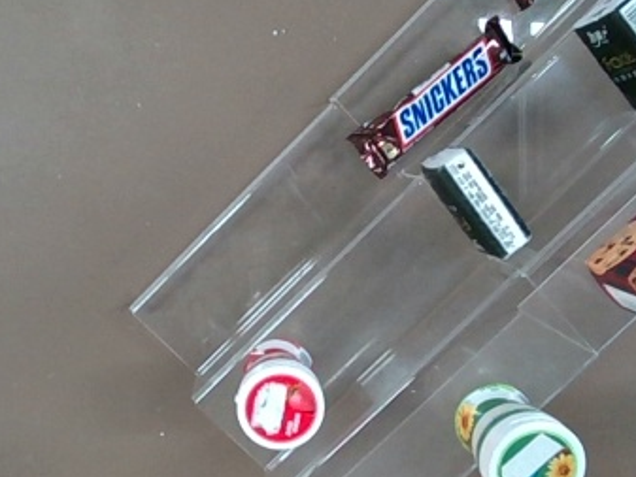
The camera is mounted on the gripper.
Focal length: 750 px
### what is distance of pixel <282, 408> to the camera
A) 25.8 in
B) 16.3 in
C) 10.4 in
B

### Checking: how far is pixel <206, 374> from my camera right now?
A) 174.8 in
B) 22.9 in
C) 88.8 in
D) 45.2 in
B

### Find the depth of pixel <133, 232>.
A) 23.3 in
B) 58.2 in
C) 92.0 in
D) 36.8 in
A

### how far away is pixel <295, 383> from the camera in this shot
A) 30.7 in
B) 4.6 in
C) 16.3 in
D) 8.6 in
C

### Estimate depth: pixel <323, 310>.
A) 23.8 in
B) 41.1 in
A

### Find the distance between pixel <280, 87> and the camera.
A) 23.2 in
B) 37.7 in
A

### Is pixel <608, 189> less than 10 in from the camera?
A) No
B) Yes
A

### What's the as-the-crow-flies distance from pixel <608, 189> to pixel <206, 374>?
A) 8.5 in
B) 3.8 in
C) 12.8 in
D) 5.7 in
C

